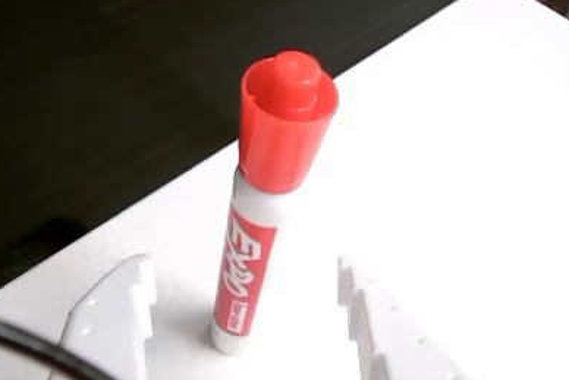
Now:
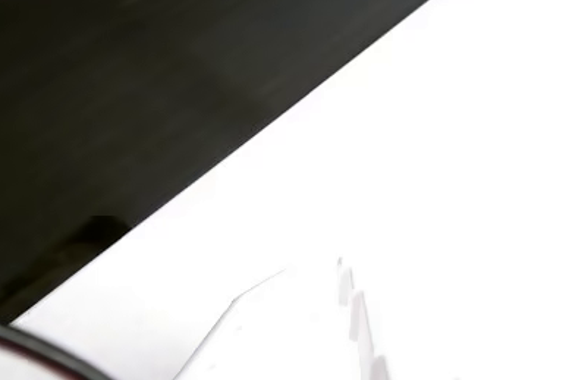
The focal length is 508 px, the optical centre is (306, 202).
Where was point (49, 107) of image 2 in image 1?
[15, 103]
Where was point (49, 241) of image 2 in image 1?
[2, 237]
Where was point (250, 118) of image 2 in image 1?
[219, 132]
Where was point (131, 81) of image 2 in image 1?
[103, 85]
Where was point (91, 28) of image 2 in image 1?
[67, 29]
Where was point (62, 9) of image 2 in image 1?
[39, 7]
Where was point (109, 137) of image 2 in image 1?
[75, 138]
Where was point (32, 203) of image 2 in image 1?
out of view
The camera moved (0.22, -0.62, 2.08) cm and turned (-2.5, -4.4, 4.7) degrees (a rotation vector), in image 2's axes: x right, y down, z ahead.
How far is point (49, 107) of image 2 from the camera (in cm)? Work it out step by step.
Same point in image 1: (15, 103)
Lens distortion: small
Without the rotation = (15, 103) rotated by (2.5, 4.4, -4.7) degrees = (55, 106)
Parallax in x = 55 - 49 = 6 px, too small to triangulate
Estimated depth ≈ 97.6 cm
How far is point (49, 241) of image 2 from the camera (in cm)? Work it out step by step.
Same point in image 1: (2, 237)
Lens distortion: small
Without the rotation = (2, 237) rotated by (2.5, 4.4, -4.7) degrees = (56, 236)
Parallax in x = 56 - 49 = 7 px, too small to triangulate
Estimated depth ≈ 82.5 cm
